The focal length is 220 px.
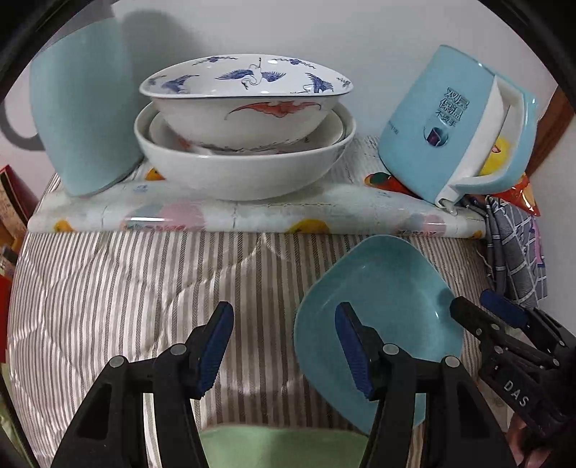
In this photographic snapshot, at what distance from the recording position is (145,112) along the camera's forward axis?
13.9 centimetres

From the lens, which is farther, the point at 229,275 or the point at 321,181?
the point at 321,181

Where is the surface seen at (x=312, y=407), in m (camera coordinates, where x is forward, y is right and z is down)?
(0.129, 0.020, 0.113)

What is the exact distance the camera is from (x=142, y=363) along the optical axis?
0.219 ft

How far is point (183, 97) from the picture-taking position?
0.092 meters

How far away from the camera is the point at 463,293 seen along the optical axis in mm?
194

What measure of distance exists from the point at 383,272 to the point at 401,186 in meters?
0.138

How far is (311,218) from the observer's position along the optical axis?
17.5cm

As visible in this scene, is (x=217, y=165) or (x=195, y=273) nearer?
(x=217, y=165)

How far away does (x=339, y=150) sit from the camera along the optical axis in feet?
0.456

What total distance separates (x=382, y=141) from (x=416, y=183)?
0.075m

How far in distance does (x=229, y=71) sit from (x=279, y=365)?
11.60 inches

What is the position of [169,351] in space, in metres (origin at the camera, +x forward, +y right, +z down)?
(0.071, -0.045, 0.039)

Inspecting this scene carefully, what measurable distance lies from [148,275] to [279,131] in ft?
0.477

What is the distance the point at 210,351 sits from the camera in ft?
0.258

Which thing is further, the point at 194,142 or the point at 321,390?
the point at 194,142

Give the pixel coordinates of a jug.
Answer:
[83, 119]

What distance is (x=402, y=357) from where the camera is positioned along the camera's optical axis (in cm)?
6.8

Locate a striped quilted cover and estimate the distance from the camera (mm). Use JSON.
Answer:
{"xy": [119, 288], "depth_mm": 143}
